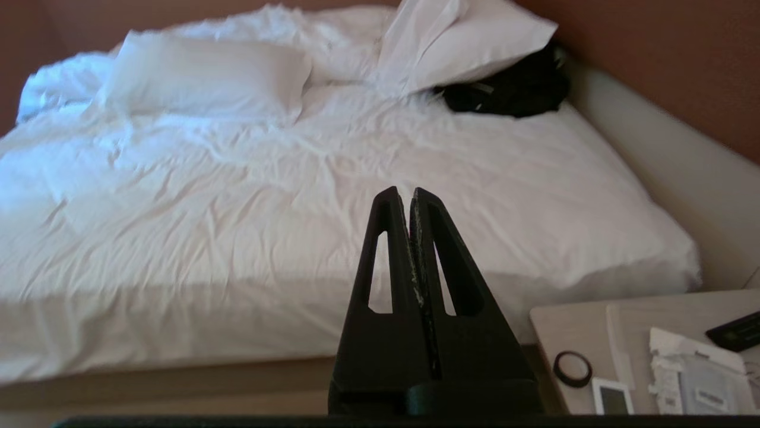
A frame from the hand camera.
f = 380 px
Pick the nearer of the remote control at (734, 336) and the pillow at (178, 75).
the remote control
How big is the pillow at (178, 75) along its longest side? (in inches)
approx. 28 inches
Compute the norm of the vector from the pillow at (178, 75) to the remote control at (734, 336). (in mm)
approx. 1652 millimeters
